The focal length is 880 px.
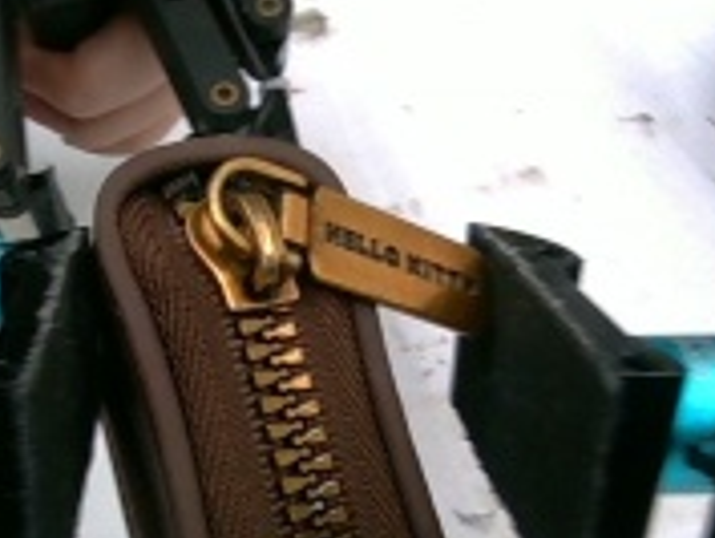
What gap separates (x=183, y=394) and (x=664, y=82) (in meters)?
0.306

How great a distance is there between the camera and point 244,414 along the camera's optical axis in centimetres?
9.5

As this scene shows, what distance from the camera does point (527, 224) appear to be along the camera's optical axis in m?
0.304

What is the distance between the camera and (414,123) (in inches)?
13.86

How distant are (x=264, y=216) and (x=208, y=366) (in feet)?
0.061

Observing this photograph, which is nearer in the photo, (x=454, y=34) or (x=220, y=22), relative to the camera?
(x=220, y=22)

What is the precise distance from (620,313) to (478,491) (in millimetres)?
76

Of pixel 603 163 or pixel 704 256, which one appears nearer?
pixel 704 256

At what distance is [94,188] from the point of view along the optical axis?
0.333 metres

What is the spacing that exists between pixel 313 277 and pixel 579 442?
34 millimetres

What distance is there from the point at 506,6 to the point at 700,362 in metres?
0.344

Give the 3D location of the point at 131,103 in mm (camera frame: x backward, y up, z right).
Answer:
(-233, 44, -61)

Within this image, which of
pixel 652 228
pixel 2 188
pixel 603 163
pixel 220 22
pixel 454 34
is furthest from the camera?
pixel 454 34

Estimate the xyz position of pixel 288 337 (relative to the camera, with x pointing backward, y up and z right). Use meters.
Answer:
(-0.099, -0.008, -0.008)

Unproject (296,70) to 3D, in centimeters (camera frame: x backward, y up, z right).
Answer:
(-38.7, 8.5, -2.8)

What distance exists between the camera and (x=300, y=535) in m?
0.094

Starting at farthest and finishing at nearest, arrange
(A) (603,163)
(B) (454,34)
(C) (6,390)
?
(B) (454,34), (A) (603,163), (C) (6,390)

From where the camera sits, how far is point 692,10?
0.397 m

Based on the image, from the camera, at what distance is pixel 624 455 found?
0.279 ft

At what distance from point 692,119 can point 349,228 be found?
0.269 meters

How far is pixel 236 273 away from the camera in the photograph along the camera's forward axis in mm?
100

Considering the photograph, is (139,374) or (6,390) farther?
(139,374)

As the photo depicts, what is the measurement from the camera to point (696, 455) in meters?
0.091
